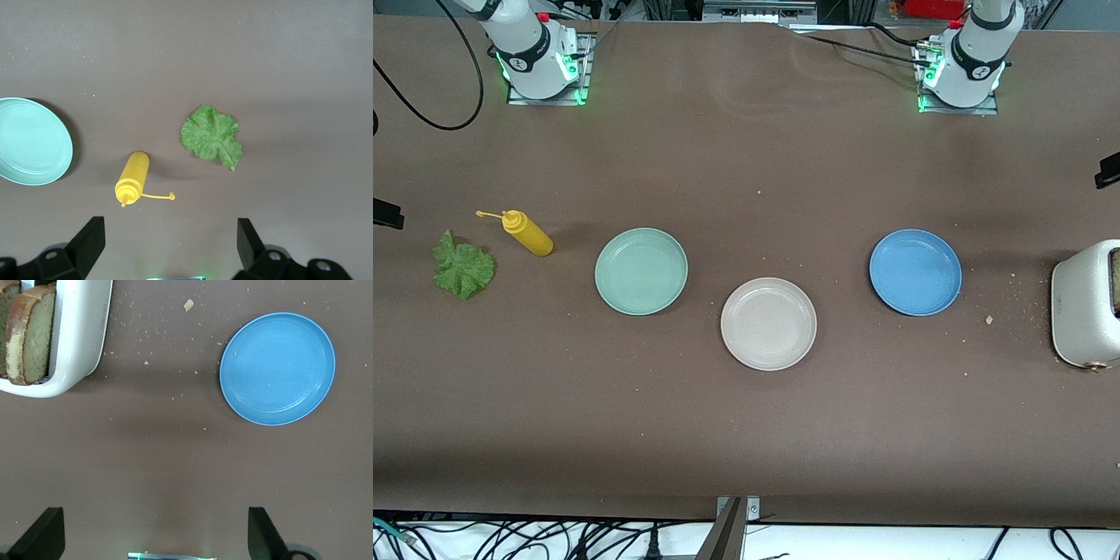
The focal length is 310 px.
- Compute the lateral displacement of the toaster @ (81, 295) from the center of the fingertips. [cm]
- left by 10.3 cm
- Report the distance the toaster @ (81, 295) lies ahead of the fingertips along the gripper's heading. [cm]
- ~21.9 cm
